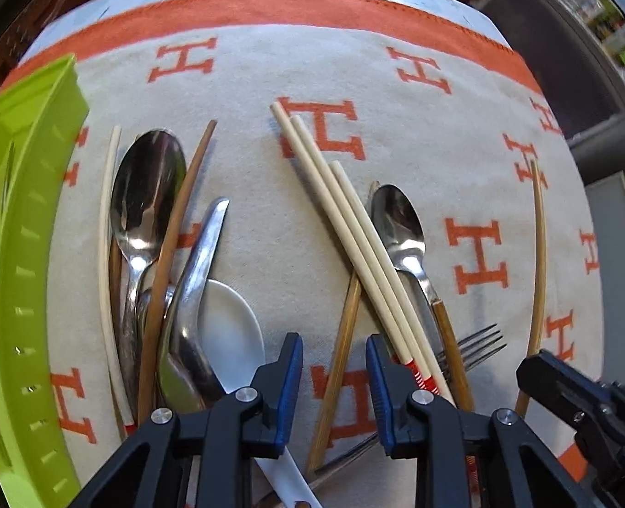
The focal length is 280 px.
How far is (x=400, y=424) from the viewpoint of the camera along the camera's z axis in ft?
0.21

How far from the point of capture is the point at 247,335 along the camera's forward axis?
4.61 inches

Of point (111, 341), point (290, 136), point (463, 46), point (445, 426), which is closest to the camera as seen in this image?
point (445, 426)

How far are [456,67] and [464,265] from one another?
0.18m

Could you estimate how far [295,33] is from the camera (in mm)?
164

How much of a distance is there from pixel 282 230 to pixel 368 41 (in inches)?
6.70

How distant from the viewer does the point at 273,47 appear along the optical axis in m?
0.16

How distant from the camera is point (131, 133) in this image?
0.435 feet

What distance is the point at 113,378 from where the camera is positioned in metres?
0.10

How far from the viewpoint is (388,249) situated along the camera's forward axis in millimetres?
133

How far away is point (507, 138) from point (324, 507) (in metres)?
0.29

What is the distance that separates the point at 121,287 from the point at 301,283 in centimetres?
9.2

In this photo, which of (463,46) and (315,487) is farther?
(463,46)

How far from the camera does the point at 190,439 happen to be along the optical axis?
0.207 feet

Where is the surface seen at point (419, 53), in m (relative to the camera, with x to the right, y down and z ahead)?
(0.085, -0.169, 0.179)

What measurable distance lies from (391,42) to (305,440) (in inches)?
11.03

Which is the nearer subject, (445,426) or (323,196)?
(445,426)

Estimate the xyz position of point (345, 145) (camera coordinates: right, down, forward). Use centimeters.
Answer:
(1.8, -6.1, 14.9)

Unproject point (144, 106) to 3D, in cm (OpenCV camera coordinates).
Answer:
(-10.6, -9.4, 13.7)

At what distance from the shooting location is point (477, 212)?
0.15 m

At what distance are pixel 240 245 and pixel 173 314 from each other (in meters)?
0.04

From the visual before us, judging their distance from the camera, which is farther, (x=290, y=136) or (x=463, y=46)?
(x=463, y=46)

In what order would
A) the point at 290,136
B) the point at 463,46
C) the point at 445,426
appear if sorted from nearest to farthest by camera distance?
the point at 445,426 → the point at 290,136 → the point at 463,46
